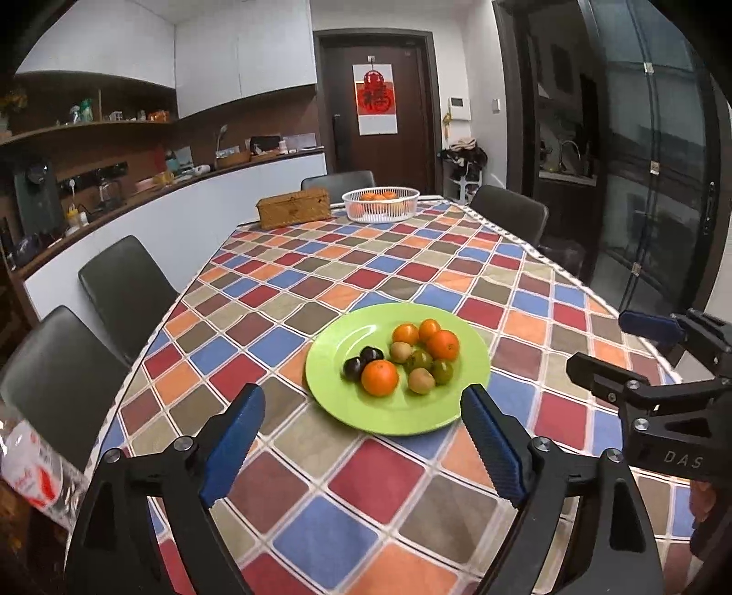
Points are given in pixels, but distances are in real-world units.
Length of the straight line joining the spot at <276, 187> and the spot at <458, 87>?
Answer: ~1.72 metres
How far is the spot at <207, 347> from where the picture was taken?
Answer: ~0.40 metres
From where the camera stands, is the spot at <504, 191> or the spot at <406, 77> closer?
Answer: the spot at <504, 191>
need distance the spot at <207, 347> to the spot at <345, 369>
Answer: ~0.25 metres
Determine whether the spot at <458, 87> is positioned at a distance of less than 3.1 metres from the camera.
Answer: yes
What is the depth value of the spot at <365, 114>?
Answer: ~1.92 metres
